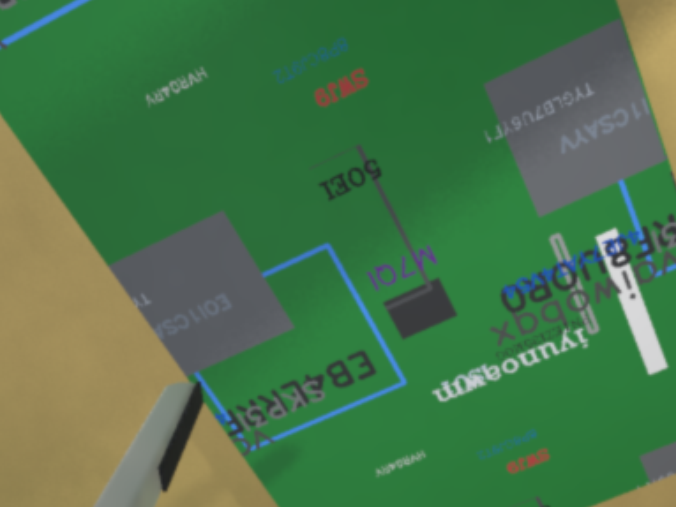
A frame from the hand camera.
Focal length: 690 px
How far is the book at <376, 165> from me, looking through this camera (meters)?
0.204 m

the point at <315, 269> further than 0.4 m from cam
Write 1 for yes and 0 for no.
0

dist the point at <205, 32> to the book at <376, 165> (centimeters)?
6.1 cm

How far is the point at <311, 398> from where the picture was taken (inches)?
9.4 in

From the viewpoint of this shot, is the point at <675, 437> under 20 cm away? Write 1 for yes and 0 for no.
0

